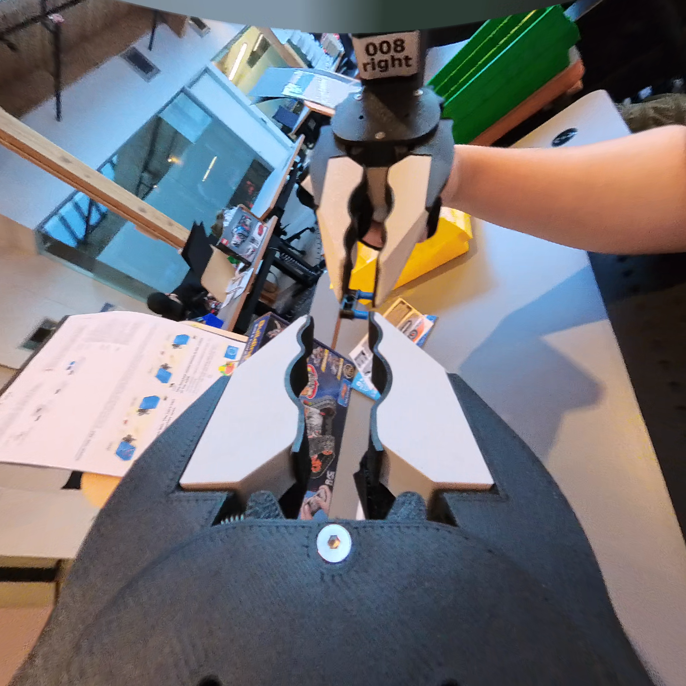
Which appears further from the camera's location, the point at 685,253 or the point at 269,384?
the point at 685,253

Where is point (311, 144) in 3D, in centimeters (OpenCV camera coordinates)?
(-46.9, -293.9, 427.0)

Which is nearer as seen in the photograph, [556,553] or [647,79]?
[556,553]

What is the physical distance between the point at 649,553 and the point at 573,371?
0.167 metres

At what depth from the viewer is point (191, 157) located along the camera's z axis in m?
4.888

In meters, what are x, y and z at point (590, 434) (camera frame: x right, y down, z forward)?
(0.250, 0.093, 0.291)

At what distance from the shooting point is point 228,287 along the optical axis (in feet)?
7.004

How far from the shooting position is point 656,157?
242 mm

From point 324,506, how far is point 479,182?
1.664 ft

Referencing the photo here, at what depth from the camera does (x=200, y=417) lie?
0.261 ft

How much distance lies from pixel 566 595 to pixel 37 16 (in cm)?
589.7

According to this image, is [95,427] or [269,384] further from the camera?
[95,427]

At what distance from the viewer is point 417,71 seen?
0.189 m

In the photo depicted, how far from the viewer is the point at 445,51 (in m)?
0.889

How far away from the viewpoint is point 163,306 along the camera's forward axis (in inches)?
92.96

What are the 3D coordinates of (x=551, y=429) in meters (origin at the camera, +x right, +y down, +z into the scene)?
(0.229, 0.095, 0.316)

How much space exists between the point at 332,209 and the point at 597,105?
0.585m

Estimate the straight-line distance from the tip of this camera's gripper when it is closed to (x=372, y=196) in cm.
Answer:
11.6

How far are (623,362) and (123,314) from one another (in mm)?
762

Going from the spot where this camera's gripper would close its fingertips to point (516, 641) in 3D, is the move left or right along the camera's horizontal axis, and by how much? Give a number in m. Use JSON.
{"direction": "right", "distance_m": 0.025}

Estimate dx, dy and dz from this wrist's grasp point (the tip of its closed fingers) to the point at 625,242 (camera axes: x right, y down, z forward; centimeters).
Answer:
(27.3, -8.3, 12.5)

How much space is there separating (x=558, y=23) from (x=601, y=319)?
1.725 feet

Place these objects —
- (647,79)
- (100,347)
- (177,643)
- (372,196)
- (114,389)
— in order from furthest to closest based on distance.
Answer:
(647,79) > (100,347) > (114,389) > (372,196) > (177,643)

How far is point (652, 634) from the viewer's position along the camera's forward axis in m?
0.214

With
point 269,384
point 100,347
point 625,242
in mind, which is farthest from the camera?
point 100,347

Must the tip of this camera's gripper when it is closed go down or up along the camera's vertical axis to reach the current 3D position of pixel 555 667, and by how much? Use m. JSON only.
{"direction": "down", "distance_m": 0.057}

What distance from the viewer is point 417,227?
0.169m
